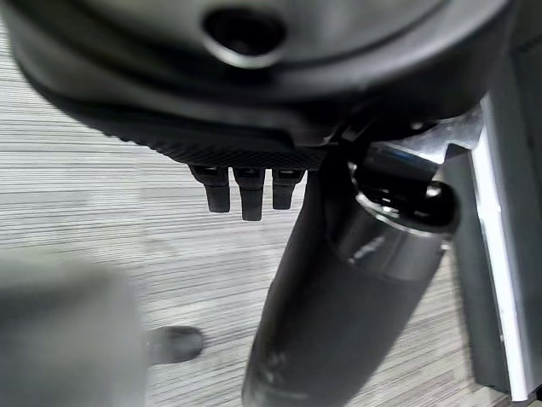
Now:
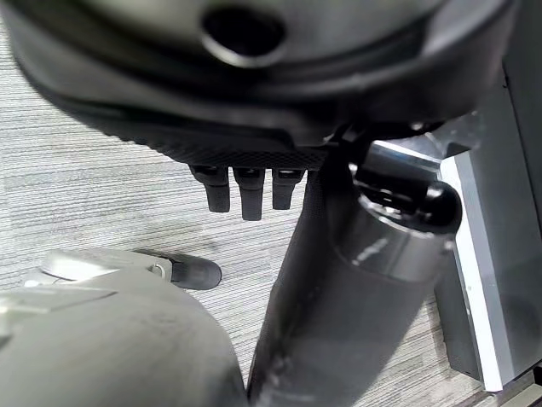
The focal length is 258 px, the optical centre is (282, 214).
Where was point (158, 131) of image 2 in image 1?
on the gripper
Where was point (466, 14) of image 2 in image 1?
on the gripper
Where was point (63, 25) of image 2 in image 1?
on the gripper
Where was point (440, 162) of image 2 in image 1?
on the gripper
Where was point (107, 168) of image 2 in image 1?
hidden
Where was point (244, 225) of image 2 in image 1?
hidden
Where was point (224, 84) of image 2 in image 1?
on the gripper
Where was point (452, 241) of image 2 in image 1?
on the gripper
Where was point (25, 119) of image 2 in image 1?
hidden
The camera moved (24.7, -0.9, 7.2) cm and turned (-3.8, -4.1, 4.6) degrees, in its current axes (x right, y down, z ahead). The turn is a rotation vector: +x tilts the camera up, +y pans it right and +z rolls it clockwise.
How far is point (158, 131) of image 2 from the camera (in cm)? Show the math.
In image 1: it moves with the camera, so can't triangulate
Depth by eye ~ 6.4 cm
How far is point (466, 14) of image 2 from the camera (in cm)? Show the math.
In image 1: it moves with the camera, so can't triangulate
Depth by eye ~ 4.1 cm
